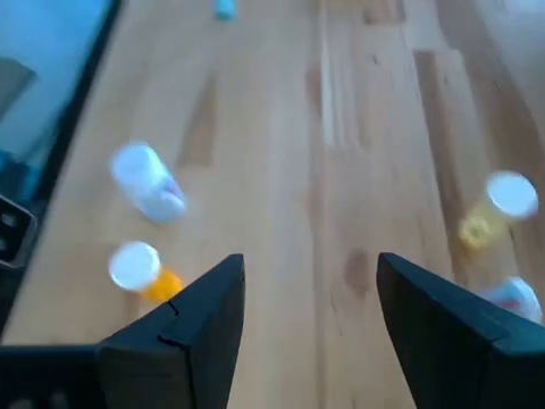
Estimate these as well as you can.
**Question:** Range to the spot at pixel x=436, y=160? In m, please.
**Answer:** About 0.291 m

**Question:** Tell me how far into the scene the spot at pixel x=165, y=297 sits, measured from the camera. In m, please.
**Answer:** About 0.239 m

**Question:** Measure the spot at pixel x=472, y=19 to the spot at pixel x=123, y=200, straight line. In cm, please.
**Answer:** About 37.6 cm

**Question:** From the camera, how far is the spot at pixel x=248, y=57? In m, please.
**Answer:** About 0.369 m

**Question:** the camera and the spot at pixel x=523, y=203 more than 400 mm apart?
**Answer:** No

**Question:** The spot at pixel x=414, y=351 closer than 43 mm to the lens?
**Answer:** No

